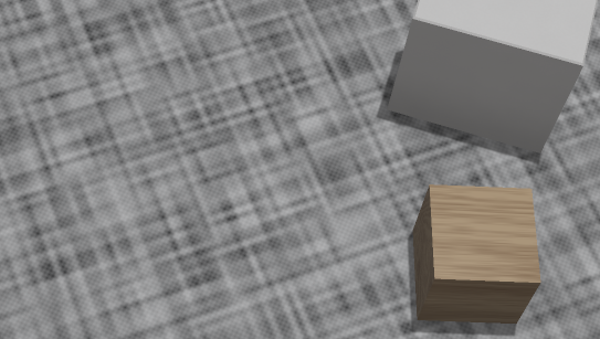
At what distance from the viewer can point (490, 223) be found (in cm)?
58.5

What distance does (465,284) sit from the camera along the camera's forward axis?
57.6cm

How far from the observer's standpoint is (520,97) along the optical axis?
621mm

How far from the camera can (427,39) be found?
0.60m

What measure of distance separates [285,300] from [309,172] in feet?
0.21

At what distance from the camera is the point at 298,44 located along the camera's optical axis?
26.52 inches

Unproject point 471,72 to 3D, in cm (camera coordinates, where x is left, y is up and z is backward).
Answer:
(-7.5, 4.3, -61.5)

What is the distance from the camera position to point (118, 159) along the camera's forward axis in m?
0.63

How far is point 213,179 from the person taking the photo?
634 mm

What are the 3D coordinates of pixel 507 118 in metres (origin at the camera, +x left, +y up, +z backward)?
(-0.095, 0.023, -0.638)

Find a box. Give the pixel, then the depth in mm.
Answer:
(492, 53), 599 mm

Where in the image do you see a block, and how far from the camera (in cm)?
(475,254), 57.8 cm

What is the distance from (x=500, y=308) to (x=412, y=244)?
52 millimetres

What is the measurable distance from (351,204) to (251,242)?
0.165 feet

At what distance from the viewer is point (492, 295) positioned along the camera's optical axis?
585mm
